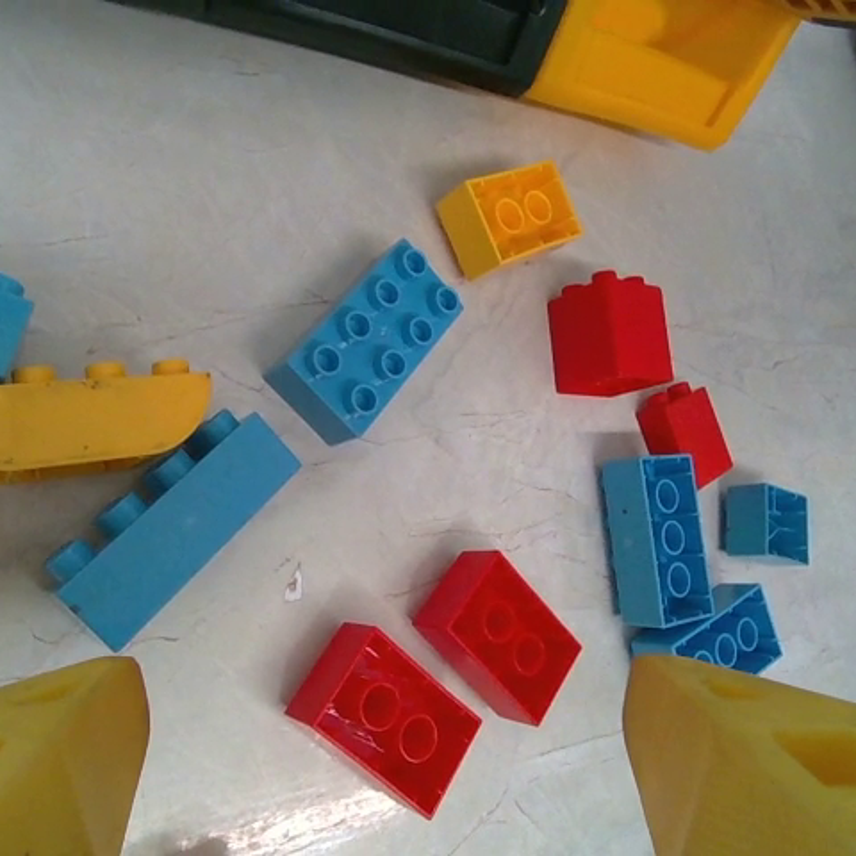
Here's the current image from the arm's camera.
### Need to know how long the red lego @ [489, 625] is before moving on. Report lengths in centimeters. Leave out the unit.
5.2

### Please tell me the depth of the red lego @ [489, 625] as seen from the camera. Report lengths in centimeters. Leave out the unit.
22.1

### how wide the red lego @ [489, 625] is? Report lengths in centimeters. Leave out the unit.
3.5

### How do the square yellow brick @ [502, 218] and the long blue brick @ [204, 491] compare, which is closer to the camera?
long blue brick

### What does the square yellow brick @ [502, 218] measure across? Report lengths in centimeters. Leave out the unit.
3.2

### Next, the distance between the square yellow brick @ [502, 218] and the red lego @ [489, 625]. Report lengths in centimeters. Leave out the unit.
14.7

